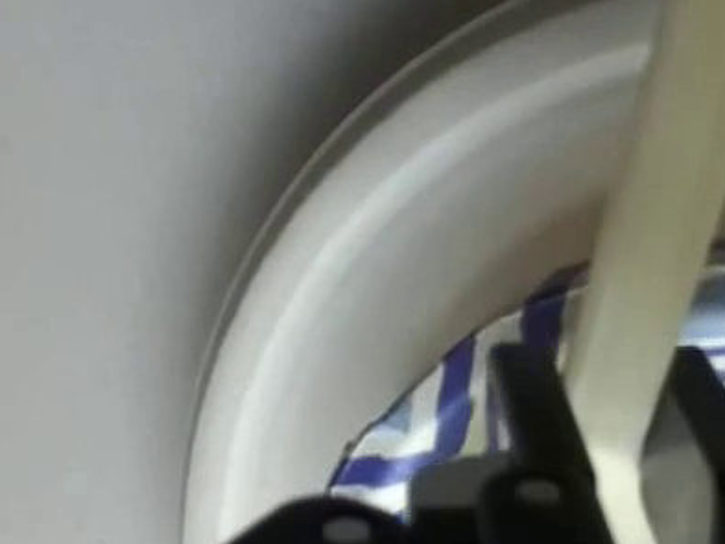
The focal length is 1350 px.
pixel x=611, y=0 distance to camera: 195 millimeters
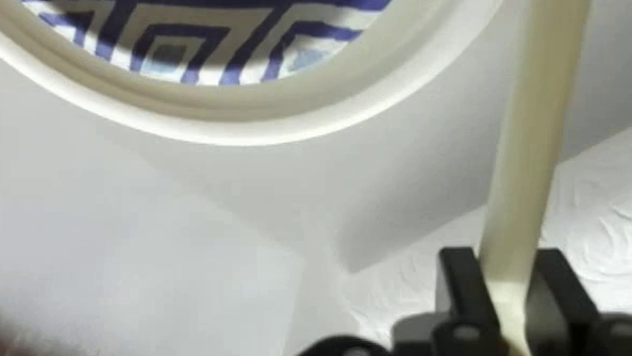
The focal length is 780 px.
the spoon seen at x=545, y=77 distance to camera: 139 millimeters
